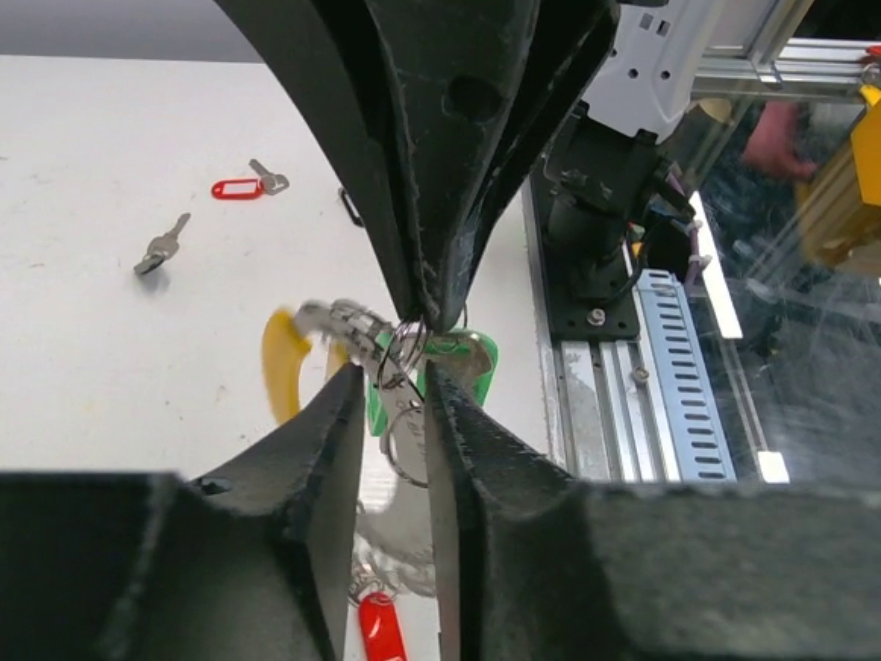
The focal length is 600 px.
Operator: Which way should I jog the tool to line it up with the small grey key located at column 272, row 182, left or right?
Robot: left
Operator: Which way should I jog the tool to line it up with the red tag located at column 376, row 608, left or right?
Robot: left
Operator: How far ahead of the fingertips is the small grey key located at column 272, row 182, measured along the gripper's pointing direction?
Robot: 35.5 cm
